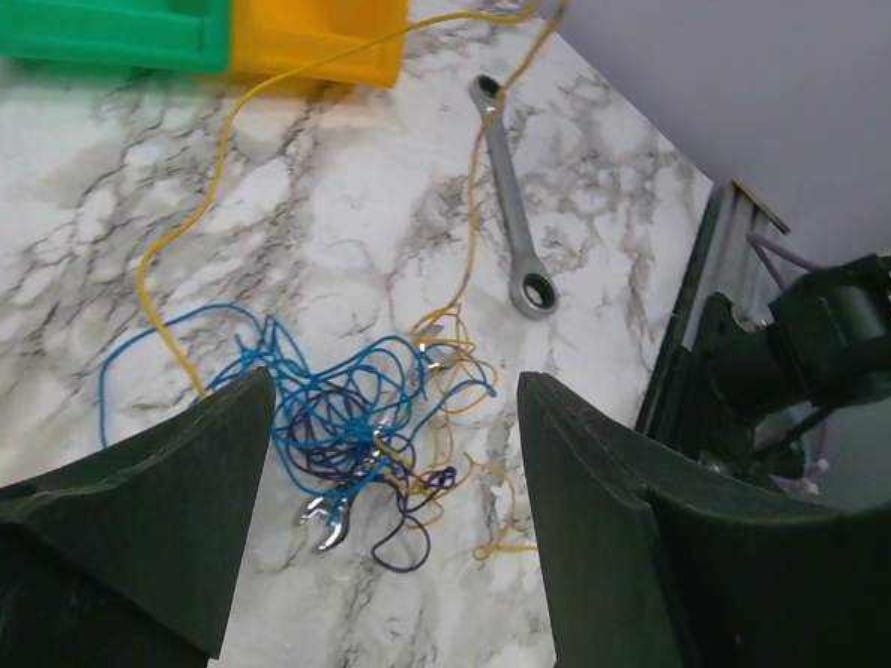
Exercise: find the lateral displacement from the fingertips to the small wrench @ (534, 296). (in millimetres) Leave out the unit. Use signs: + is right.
86
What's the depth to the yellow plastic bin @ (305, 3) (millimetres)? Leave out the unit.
444
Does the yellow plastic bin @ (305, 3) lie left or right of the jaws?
left
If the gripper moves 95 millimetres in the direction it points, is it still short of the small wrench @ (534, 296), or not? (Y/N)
Y
